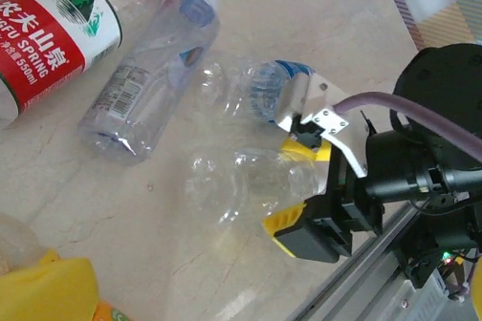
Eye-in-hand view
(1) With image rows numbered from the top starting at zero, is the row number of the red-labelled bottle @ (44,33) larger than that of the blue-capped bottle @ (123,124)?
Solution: no
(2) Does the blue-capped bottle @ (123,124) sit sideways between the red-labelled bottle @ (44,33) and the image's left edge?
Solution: no
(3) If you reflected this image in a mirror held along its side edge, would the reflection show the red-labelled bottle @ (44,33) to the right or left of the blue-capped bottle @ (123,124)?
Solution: right
